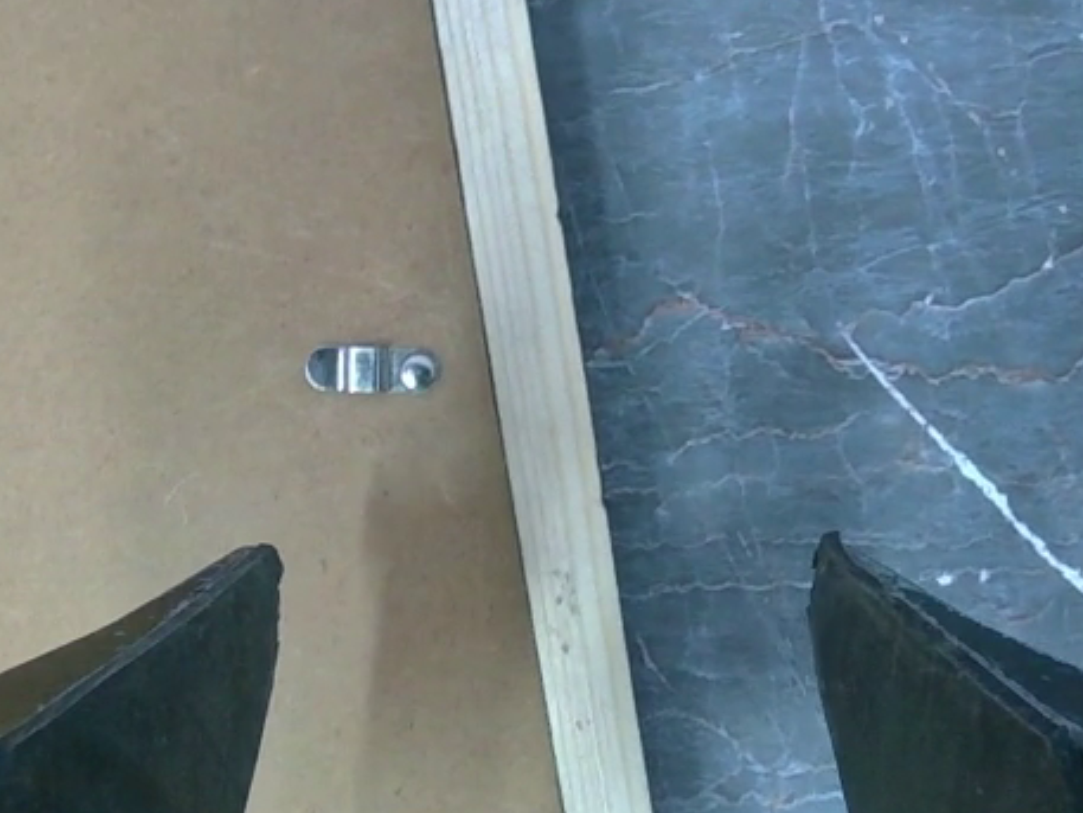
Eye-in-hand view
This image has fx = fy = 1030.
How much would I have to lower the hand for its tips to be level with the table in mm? 41
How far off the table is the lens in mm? 189
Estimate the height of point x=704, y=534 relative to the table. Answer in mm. 0
